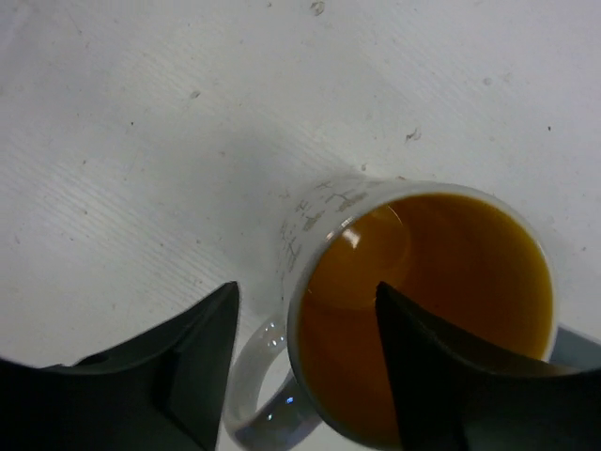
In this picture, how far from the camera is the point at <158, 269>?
22 cm
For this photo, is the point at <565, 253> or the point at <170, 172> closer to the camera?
the point at <170, 172>
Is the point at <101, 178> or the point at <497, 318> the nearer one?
the point at <497, 318>
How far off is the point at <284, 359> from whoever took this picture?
24 cm
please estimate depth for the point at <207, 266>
22 cm
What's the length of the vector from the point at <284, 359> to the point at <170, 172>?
14 cm
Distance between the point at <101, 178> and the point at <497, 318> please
21 cm
